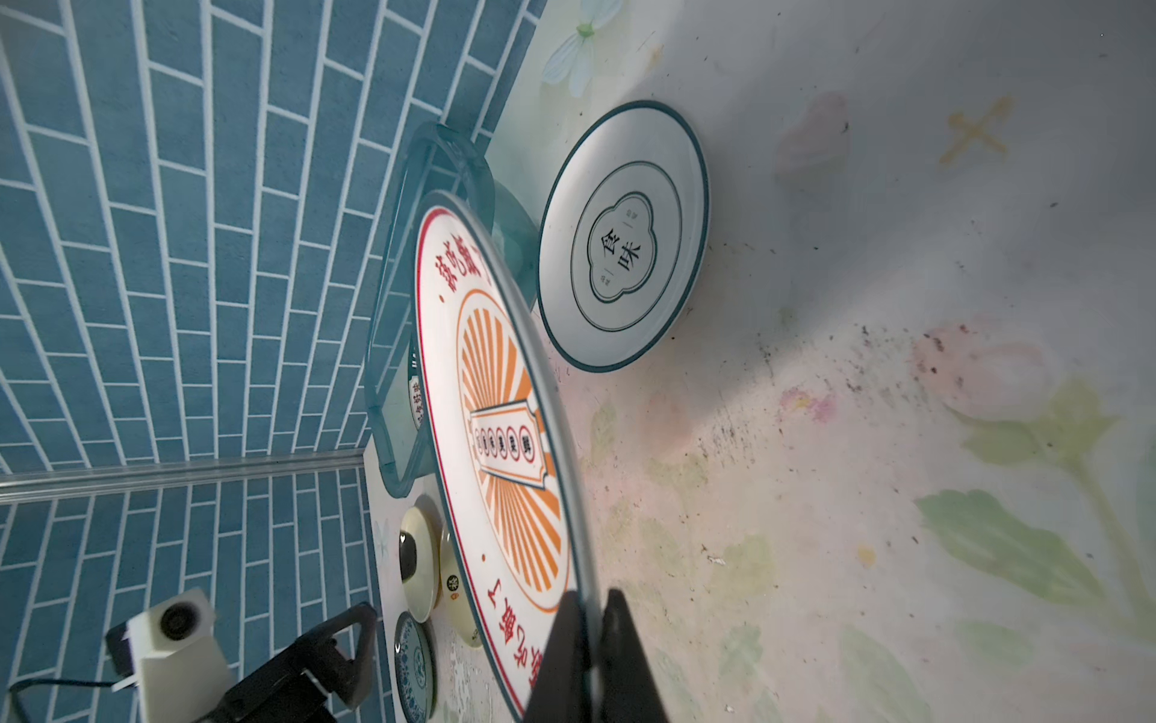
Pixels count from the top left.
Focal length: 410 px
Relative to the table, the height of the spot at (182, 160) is 11 in.
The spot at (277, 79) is 8 in above the table.
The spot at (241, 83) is 9 in above the table.
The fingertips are 6 in off the table.
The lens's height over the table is 9 in.
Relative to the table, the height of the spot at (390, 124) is 4 in.
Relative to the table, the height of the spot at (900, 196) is 0 in.
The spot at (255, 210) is 9 in above the table.
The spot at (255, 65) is 9 in above the table.
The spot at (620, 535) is 0 in above the table.
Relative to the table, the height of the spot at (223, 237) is 10 in.
